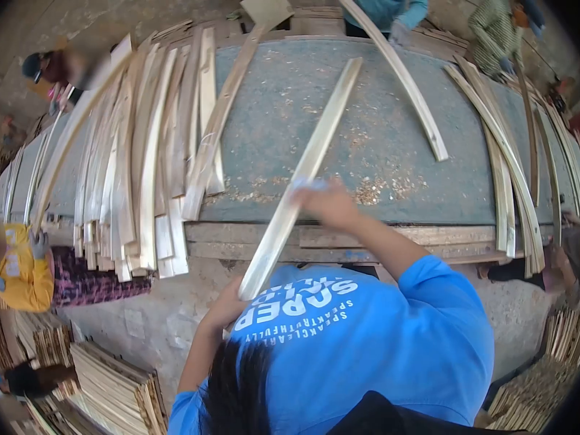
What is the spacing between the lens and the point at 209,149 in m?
0.63

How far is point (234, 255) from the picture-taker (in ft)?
2.08

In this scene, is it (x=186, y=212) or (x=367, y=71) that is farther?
(x=367, y=71)

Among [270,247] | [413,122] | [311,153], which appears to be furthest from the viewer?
[413,122]

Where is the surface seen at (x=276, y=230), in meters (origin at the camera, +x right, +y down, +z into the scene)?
(-0.028, 0.028, 0.476)

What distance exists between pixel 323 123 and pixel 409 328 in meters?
0.52

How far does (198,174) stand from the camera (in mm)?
623

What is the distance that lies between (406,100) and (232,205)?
730 millimetres

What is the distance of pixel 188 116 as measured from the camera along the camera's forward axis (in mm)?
680

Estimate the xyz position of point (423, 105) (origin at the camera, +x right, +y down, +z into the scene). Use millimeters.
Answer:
(458, -377, 586)

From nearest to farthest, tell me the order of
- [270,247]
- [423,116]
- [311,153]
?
[270,247] < [311,153] < [423,116]

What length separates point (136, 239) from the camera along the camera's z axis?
0.54 meters

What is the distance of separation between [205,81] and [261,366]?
3.042 ft

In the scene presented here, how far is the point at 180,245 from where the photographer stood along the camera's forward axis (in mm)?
607

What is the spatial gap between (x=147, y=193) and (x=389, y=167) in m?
0.75

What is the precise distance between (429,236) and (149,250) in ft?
2.70

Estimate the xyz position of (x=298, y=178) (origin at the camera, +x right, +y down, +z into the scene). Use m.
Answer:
(0.019, -0.090, 0.504)

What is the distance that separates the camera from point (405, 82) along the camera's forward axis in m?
0.58

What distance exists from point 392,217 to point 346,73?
506 millimetres

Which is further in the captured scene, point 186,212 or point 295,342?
point 186,212

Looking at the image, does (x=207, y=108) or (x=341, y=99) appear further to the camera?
(x=207, y=108)

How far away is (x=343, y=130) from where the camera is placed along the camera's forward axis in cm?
64.9

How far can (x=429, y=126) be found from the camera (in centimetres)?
58.7
